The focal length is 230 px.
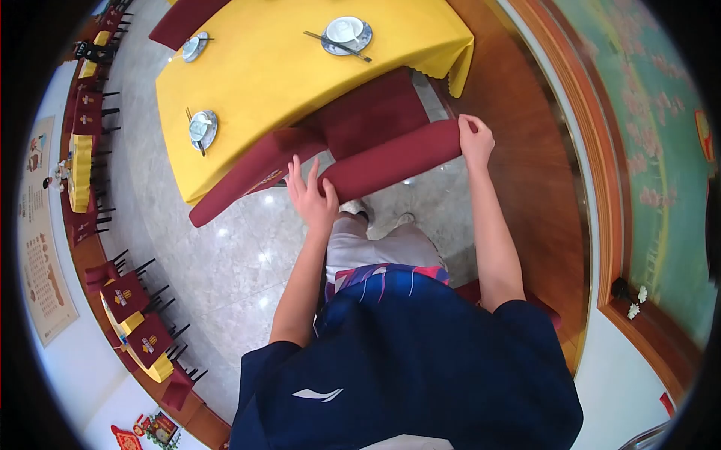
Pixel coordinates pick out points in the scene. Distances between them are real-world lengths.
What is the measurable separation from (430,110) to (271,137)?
1050mm

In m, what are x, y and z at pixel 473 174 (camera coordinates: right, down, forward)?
(0.195, -0.108, 0.406)

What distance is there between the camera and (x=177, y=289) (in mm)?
1879

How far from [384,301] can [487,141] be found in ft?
1.208

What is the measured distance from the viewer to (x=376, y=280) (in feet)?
1.515

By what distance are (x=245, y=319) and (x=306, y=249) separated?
1.863m

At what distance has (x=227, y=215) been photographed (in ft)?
5.113

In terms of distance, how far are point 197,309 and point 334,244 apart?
234.2cm

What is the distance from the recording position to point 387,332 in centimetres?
28.8

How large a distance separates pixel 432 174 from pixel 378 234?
51.8 cm

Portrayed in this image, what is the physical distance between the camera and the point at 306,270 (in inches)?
17.18

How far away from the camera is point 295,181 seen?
46.4cm

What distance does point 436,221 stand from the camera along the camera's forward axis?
1.451m

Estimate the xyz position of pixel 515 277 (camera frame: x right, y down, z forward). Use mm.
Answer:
(251, 84, 345)

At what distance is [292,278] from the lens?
1.439 feet

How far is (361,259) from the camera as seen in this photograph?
61.2 centimetres

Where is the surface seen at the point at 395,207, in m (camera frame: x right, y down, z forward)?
(0.135, -0.141, 1.398)

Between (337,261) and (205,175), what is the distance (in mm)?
636
